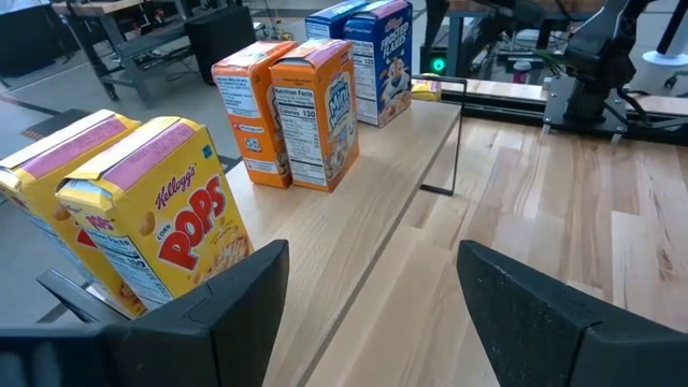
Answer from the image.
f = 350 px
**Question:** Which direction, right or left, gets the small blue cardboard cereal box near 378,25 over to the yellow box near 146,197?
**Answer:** Left

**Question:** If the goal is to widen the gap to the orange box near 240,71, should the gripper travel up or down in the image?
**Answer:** Down

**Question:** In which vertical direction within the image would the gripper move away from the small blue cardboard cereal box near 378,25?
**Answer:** Down

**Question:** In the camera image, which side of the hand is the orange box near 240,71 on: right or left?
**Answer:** Left

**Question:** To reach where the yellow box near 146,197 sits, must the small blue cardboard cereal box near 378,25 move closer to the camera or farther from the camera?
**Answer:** Closer

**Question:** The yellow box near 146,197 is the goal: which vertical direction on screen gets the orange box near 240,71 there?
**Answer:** Down

